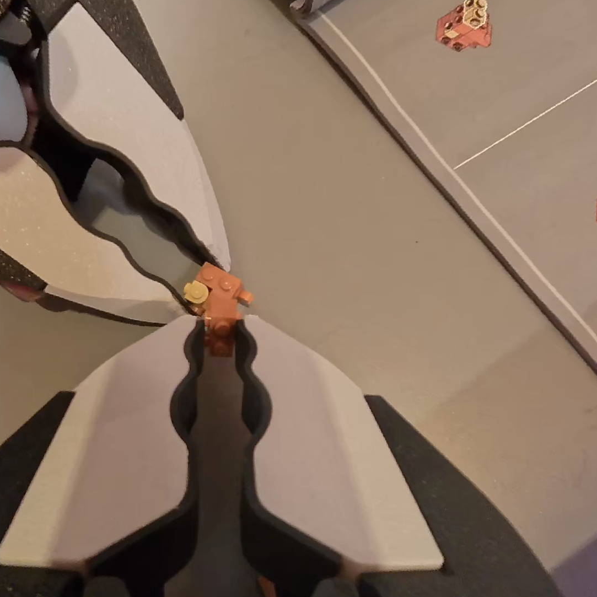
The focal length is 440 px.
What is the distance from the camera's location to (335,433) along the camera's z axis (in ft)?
0.28

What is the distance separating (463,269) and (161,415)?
13.4cm

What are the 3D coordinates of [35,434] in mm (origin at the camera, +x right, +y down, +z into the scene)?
(-50, 26, 73)

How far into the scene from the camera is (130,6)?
0.13m

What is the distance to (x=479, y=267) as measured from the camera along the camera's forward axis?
0.594ft

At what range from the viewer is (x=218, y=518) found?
0.490 feet

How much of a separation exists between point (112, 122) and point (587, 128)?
0.17 metres

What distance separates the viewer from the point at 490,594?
0.06 meters

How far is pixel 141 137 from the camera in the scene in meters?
0.14

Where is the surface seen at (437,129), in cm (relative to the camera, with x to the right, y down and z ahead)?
(5.0, -6.3, 19.5)

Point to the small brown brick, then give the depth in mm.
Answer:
(220, 335), 133 mm

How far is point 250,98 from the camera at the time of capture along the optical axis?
0.667 ft

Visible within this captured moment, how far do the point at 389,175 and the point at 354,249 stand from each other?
34 millimetres

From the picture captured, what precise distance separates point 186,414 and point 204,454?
0.222ft

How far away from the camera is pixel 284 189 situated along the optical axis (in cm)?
19.0
